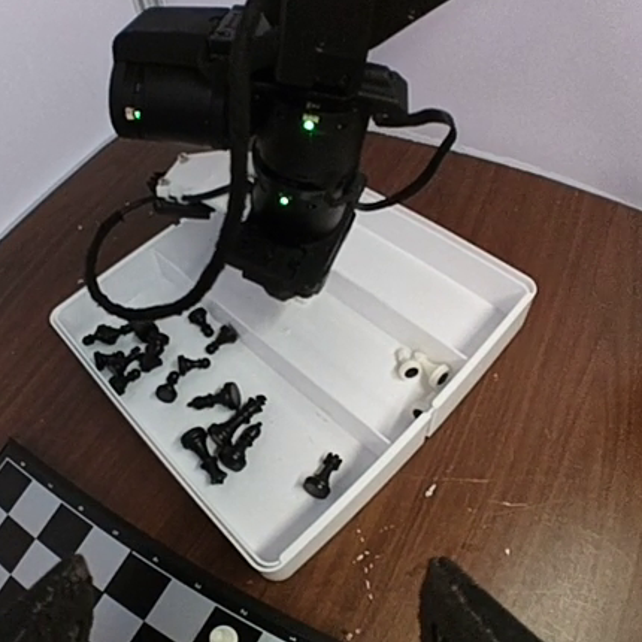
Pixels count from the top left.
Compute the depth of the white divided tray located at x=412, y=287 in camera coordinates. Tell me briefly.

Roughly 15.4 in.

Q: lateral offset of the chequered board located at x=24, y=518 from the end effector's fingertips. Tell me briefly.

My estimate is 6.3 in to the left.

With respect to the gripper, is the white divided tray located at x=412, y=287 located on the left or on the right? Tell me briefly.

Right, I think.

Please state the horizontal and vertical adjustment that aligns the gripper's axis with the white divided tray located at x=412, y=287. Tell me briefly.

Move 4.9 in to the right and 1.8 in down.

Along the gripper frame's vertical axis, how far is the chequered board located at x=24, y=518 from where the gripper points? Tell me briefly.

Shift 6.3 in down.

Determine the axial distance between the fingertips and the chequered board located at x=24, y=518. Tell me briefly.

Looks like 6.3 in.

